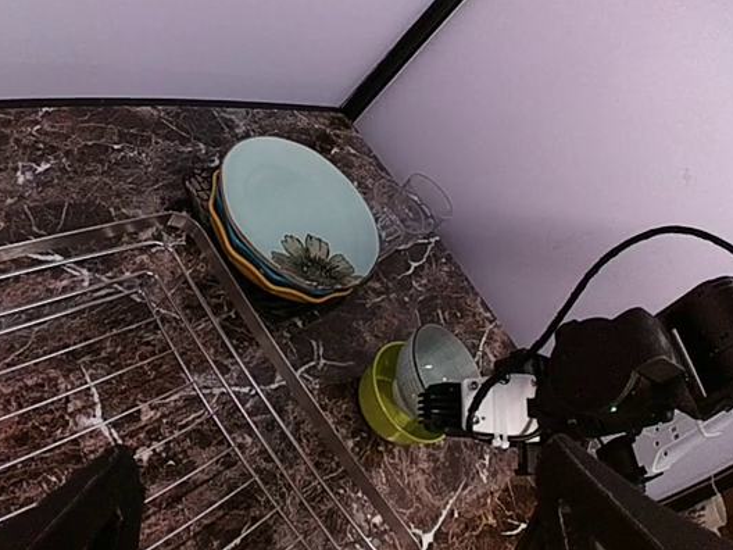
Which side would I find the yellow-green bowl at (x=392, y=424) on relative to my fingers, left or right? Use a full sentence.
From the hand's current position, the yellow-green bowl at (x=392, y=424) is to the right.
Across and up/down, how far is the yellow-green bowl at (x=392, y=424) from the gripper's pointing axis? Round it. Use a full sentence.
Move the gripper 5 centimeters to the right and 25 centimeters down.
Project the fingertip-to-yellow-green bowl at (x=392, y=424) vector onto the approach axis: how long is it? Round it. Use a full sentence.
Depth-wise, along the approach, the yellow-green bowl at (x=392, y=424) lies in front of the fingers by 24 centimeters.
